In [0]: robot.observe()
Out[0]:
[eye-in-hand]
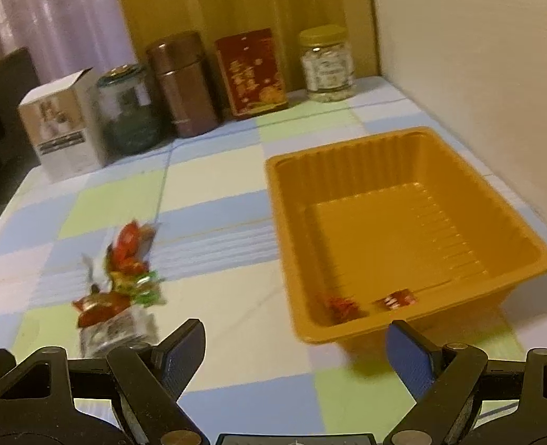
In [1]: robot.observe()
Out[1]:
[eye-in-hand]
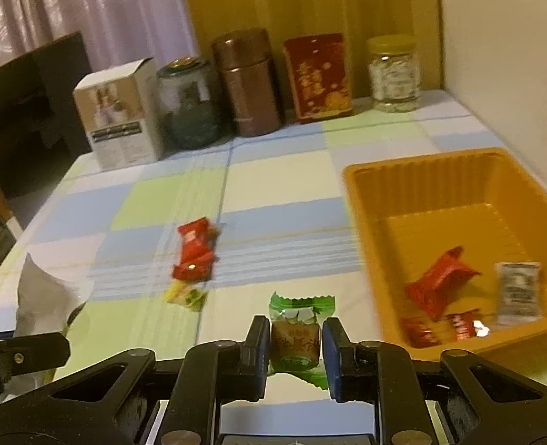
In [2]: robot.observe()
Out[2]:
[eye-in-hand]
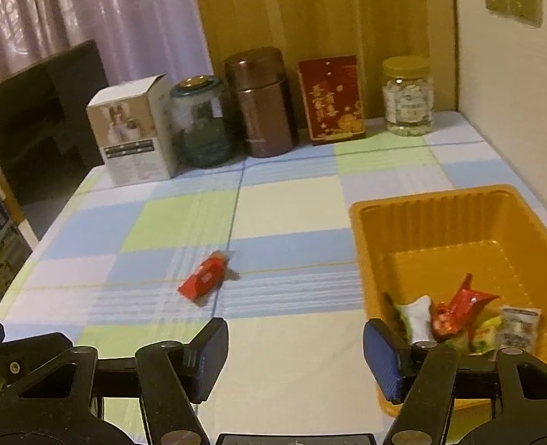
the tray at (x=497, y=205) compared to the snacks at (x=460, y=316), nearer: The snacks
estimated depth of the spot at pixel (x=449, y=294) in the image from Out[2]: 15.6 inches
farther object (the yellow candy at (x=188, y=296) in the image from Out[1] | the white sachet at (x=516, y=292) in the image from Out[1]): The yellow candy
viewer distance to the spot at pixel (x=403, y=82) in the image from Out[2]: 26.0 inches
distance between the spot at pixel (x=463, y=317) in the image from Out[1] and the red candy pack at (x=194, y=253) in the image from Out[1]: 12.1 inches
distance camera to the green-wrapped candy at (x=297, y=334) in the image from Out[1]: 5.3 inches
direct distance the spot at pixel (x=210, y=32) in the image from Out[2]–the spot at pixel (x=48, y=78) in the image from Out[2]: 17.6 inches
